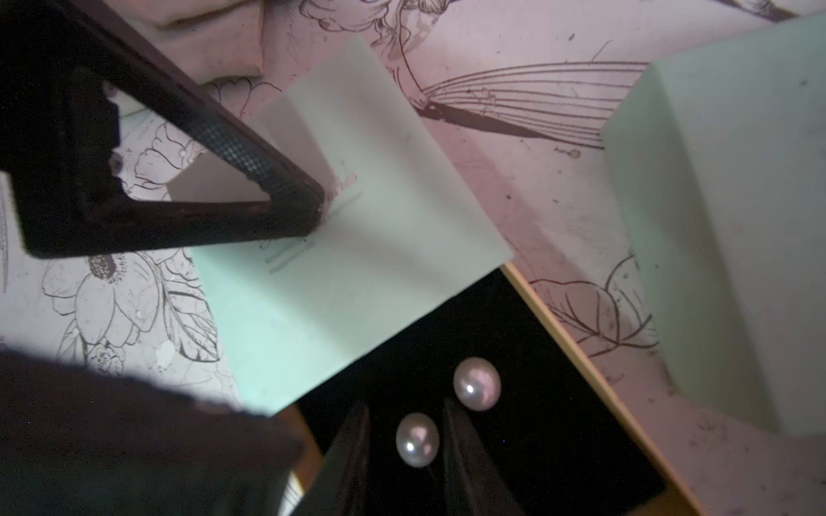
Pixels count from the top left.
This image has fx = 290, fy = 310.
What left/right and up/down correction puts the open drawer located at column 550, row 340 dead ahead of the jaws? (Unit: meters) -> 0.044 right, 0.026 up
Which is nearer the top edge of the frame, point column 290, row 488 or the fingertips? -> the fingertips
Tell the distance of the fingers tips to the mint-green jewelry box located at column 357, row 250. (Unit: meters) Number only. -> 0.054
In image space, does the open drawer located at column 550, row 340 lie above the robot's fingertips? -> yes
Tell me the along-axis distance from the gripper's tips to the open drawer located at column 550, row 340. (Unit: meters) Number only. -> 0.006
